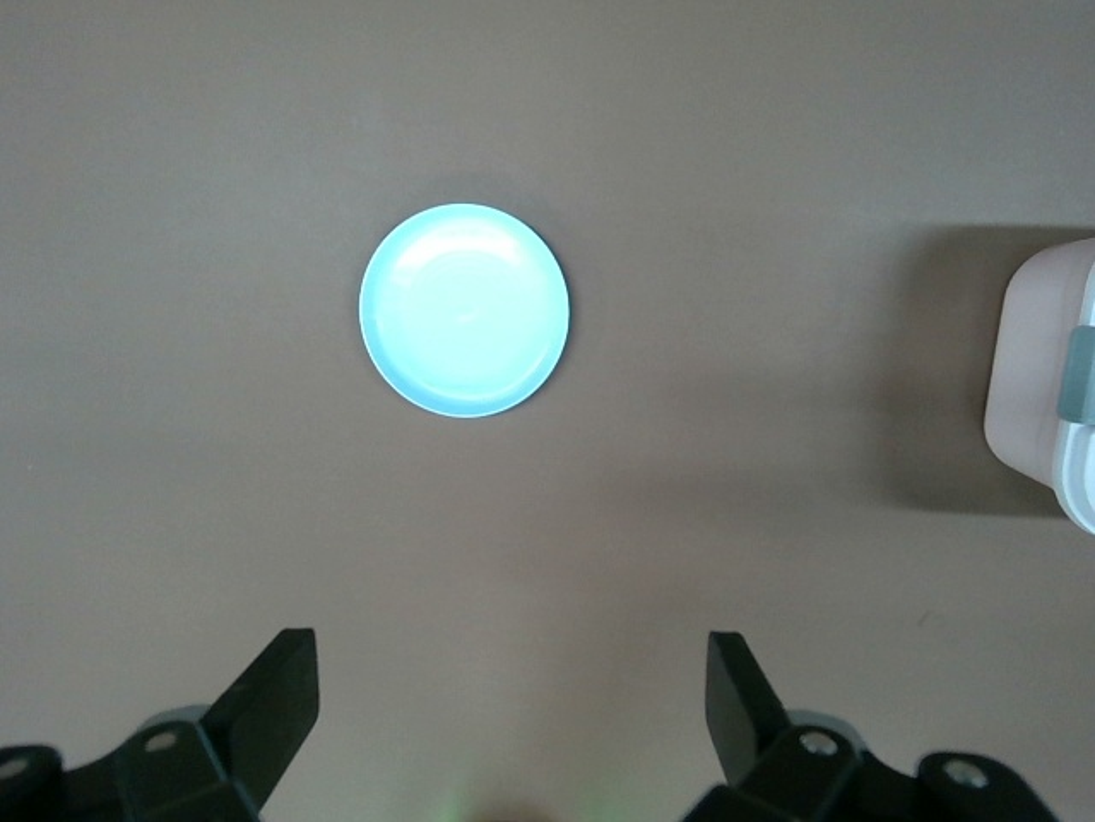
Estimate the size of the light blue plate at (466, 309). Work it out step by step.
Actual span: about 18.6 cm
Edge pixels: (464, 204), (464, 416)
Span in the image = 416 - 204 = 212 px
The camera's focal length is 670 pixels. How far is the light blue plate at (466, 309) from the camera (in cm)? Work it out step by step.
Depth = focal length * actual span / span in the image = 670 * 18.6 / 212 = 58.8 cm
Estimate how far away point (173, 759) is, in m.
0.10
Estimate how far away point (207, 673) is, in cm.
68.2
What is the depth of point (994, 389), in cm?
57.0
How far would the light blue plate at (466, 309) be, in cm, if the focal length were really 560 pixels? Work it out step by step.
Depth = focal length * actual span / span in the image = 560 * 18.6 / 212 = 49.1 cm
